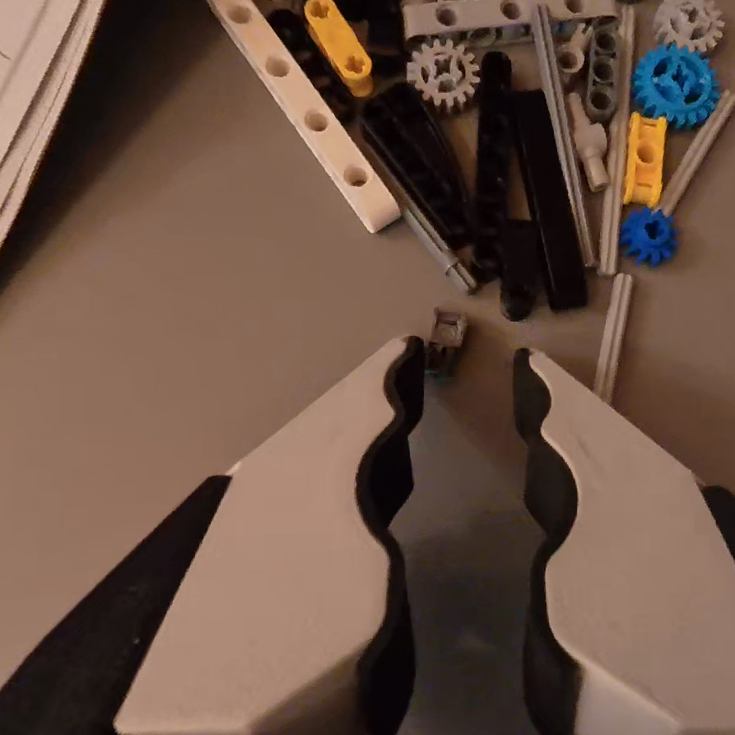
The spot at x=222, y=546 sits 8.7 cm from the camera.
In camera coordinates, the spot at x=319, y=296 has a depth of 16.0 cm.
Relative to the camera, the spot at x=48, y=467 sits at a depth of 15.6 cm.
